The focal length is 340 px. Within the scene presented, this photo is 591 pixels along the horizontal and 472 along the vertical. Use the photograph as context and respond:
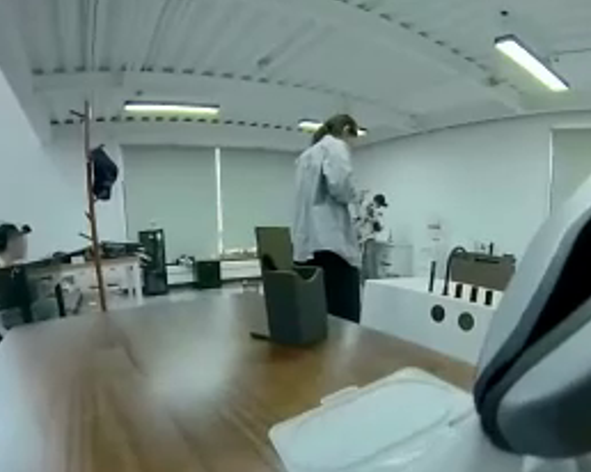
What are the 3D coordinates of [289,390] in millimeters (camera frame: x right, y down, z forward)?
(-2, 146, 310)

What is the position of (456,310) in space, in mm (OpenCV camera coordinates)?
(946, 379, 1955)

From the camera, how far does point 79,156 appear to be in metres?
4.863

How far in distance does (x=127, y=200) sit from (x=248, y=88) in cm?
239.1

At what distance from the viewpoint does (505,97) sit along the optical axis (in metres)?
4.114

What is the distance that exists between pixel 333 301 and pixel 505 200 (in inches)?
151.60

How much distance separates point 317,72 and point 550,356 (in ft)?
15.064

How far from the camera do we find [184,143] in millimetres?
5395

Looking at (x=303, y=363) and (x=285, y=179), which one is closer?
(x=303, y=363)

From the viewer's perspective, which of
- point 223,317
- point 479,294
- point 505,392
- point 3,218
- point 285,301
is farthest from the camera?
point 3,218

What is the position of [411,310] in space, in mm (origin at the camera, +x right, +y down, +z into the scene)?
(771, 454, 2256)

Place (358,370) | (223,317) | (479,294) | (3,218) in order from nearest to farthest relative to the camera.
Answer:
(358,370) → (223,317) → (479,294) → (3,218)

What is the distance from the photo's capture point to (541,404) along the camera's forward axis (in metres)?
0.065

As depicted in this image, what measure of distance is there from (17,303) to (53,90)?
153.77 inches

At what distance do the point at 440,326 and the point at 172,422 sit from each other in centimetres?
208.5

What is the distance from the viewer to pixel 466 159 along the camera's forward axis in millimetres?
4954

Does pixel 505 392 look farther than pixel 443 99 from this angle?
No

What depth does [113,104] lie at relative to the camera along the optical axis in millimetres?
4413

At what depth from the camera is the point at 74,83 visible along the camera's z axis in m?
3.742

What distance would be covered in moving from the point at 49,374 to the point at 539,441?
0.461 m

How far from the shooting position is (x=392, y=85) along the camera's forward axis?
4454 mm

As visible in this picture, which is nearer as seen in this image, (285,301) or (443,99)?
(285,301)

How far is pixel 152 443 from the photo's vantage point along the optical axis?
205 millimetres
